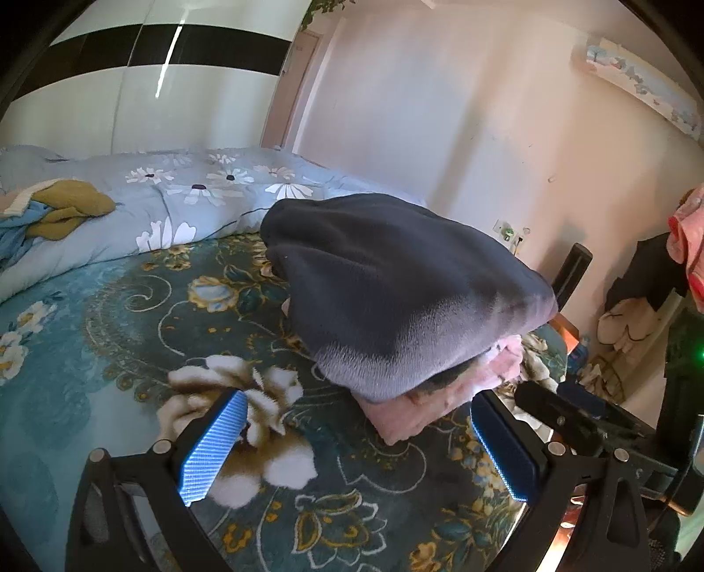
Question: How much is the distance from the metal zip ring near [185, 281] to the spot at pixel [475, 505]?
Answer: There isn't a metal zip ring in this view.

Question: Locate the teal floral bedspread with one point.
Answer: [132, 317]

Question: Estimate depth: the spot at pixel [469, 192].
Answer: 67.7 inches or so.

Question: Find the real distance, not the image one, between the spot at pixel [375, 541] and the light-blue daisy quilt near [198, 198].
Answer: About 23.8 inches, straight-line.

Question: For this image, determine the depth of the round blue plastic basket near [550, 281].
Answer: This photo doesn't show any round blue plastic basket.

